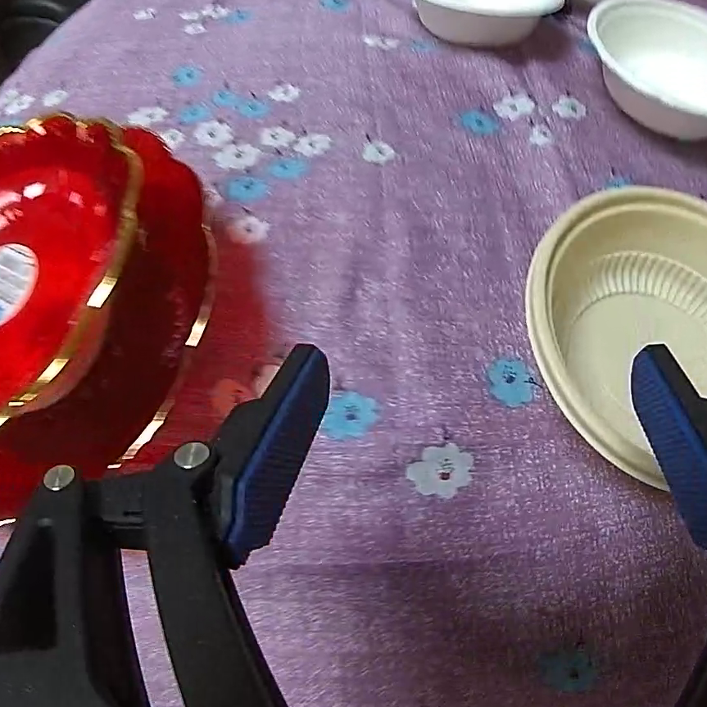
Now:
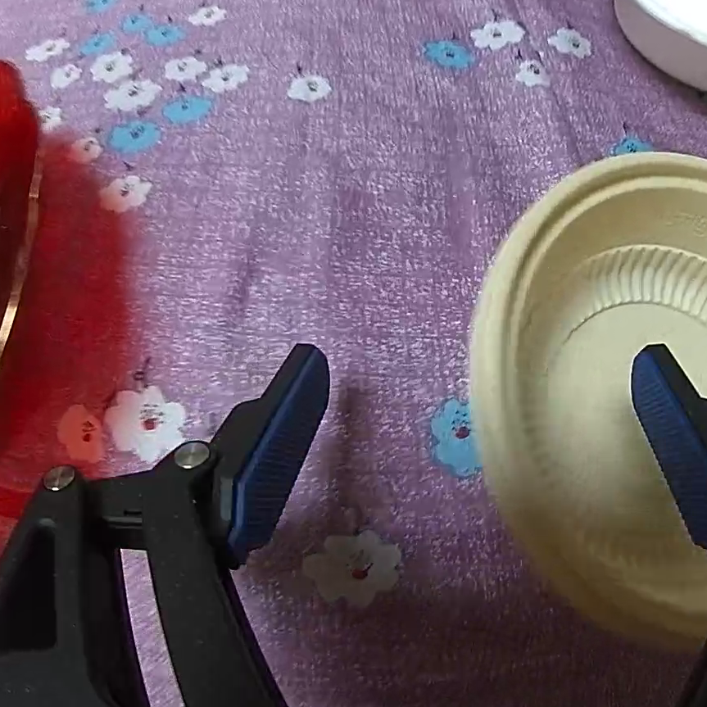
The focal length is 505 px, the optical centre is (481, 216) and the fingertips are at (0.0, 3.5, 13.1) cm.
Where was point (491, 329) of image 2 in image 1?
[526, 313]
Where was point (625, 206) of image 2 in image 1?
[614, 224]
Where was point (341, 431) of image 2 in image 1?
[430, 379]
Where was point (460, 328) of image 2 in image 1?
[503, 314]
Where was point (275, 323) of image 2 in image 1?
[378, 314]
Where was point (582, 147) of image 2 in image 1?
[581, 187]
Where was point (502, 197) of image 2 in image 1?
[526, 227]
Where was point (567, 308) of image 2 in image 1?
[574, 296]
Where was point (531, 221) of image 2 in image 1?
[547, 240]
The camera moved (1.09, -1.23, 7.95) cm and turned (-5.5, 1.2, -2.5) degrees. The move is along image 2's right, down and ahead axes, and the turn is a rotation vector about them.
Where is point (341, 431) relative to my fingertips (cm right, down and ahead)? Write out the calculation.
In image 1: (430, 379)
Lens distortion: too large to triangulate
Depth by eye ≈ 12.9 cm
Right of the camera ≈ -3.9 cm
Down from the camera ≈ 6.0 cm
Offset = (right, down, depth) - fingertips = (-3.9, 6.0, 12.9) - (0.0, 3.5, 13.1) = (-3.9, 2.5, -0.2) cm
Between the fingers? no
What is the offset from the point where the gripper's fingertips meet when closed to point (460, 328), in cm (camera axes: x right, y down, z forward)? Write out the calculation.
In image 1: (503, 314)
Lens distortion: small
With the camera's turn undone = (503, 314) rotated by (5.5, -1.2, 2.5) degrees = (489, 265)
Disparity in y = 265 - 328 = -63 px
Pixels from centre = 265 - 216 = 49 px
Depth = (focal length × move down - pixels from centre × move ahead) / disparity = (505 × (-1.23) - 49 × 7.95) / (-63) = (-621.15 - 389.55) / (-63) = -1010.7 / (-63) = 16.0 cm
Right of the camera = (x - centre x) × depth / focal length = (460 - 481) × 16.0 / 505 = -0.7 cm
Down from the camera = (y - centre y) × depth / focal length = (328 - 216) × 16.0 / 505 = 3.5 cm
Offset = (right, down, depth) - fingertips = (-0.7, 3.5, 16.0) - (0.0, 3.5, 13.1) = (-0.7, 0.0, 2.9) cm
Between the fingers? no
